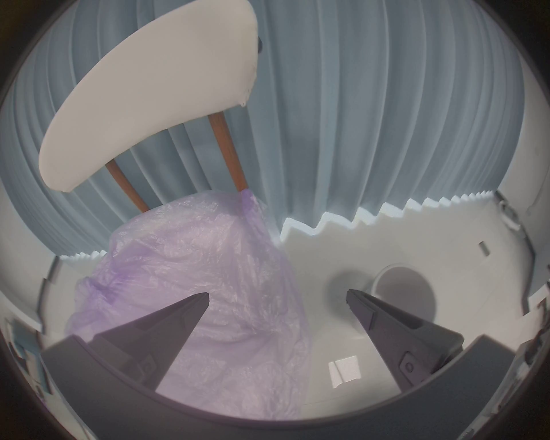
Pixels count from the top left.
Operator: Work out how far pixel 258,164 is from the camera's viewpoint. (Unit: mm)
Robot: Depth: 430 mm.
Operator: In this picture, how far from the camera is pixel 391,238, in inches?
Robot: Approximately 25.1 in.
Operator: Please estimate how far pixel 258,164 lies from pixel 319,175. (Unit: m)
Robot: About 0.215 m.
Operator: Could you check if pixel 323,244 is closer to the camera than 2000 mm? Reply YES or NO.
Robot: YES
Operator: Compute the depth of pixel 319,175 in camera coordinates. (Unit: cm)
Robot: It's about 49.7 cm away.
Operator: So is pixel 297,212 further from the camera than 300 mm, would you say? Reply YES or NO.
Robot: YES
